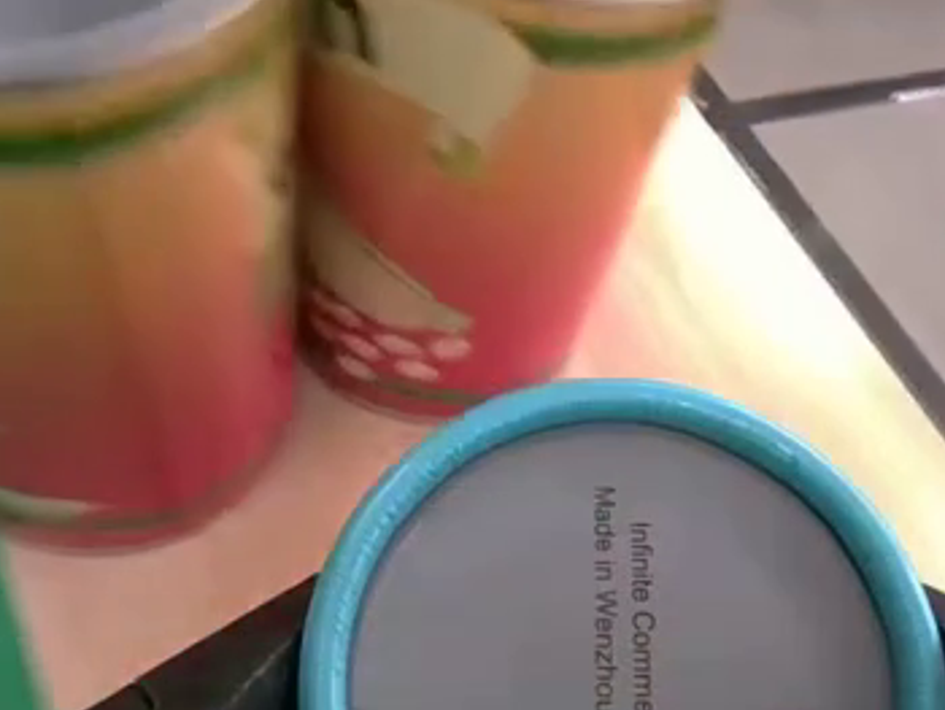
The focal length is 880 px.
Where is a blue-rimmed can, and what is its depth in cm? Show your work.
Pixel: (625, 689)
Opposite edges: (303, 670), (943, 670)
Apparent span = 943 - 303 = 640 px
Real span: about 6.1 cm
Depth = focal length * real span / apparent span = 880 * 6.1 / 640 = 8.4 cm
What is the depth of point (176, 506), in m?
0.150
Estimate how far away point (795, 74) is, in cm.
193.7
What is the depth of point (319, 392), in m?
0.179
